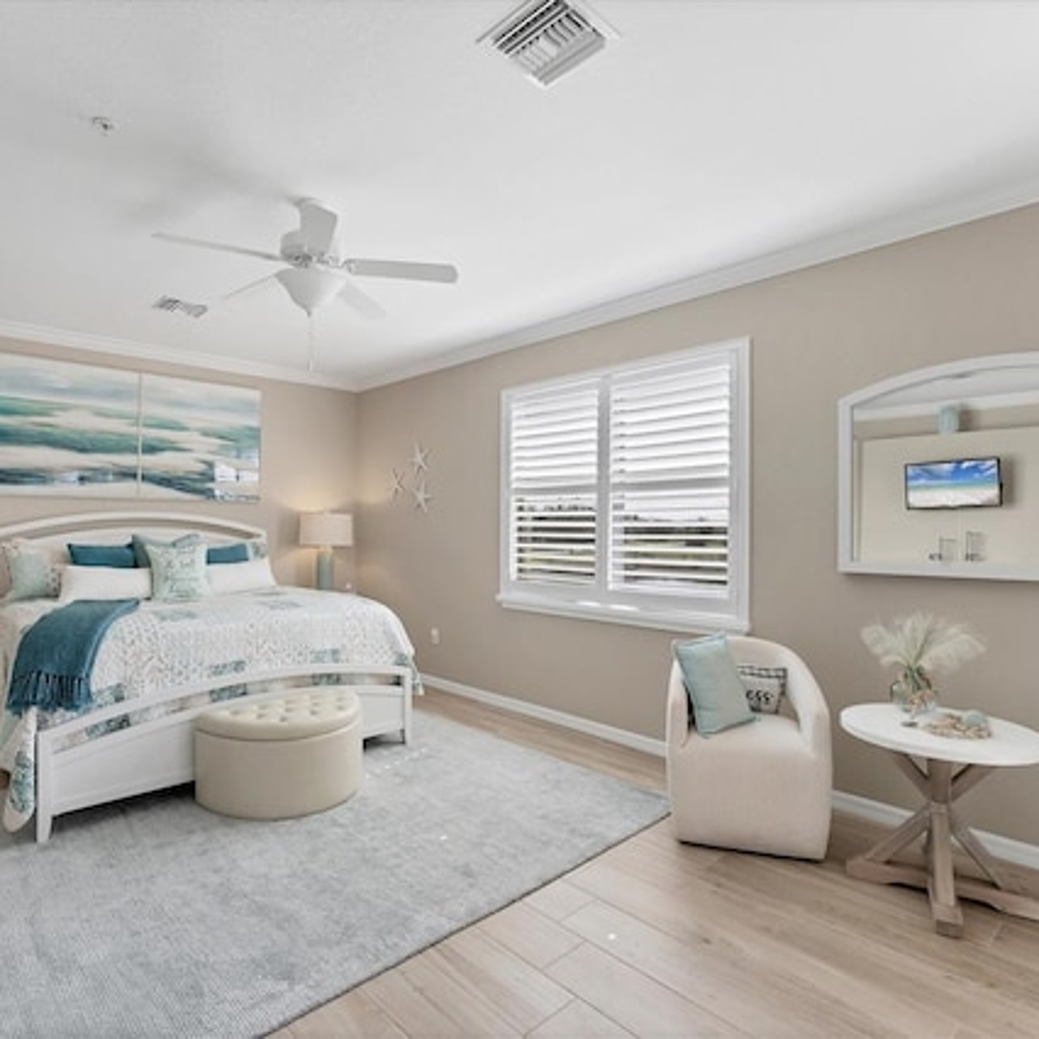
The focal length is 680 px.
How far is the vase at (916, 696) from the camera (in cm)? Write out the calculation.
Edges: (913, 667), (913, 726)
Physical size ≈ 22.7 cm
Apparent size = 726 - 667 = 59 px
Distance from the camera = focal length · physical size / apparent size = 680 · 22.7 / 59 = 261.6 cm
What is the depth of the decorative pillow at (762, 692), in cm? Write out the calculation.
Edges: (761, 666), (761, 714)
Physical size ≈ 22.4 cm
Apparent size = 714 - 666 = 48 px
Distance from the camera = focal length · physical size / apparent size = 680 · 22.4 / 48 = 317.3 cm
